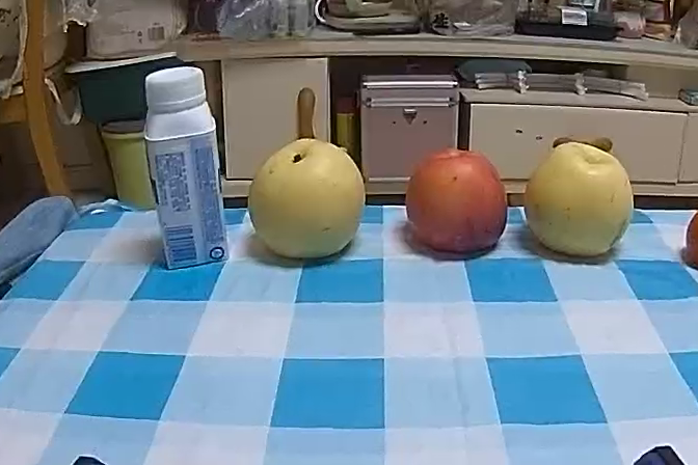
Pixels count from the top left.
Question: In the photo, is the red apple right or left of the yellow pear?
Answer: Right.

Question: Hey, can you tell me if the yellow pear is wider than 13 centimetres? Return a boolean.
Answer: False

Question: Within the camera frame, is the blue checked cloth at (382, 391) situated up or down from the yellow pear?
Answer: Down.

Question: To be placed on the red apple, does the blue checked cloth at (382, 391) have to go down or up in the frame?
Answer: Up.

